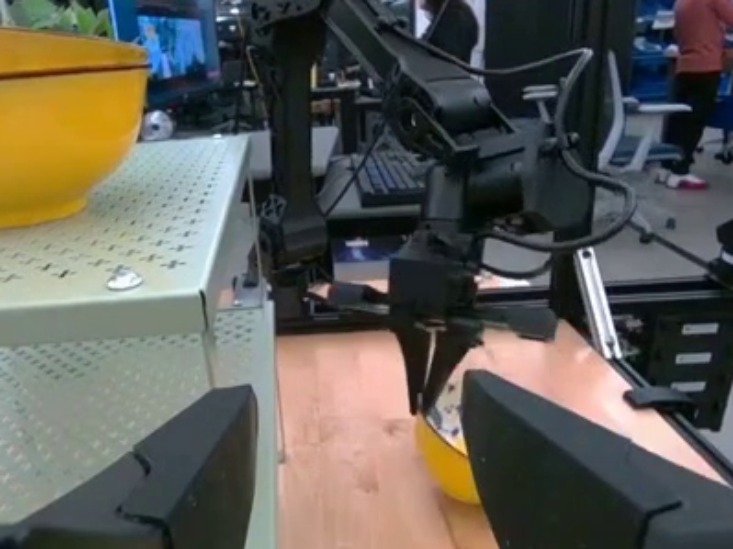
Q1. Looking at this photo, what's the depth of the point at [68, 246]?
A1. 184 mm.

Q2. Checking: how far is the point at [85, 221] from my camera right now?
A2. 217 mm.

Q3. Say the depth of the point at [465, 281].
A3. 448 mm.

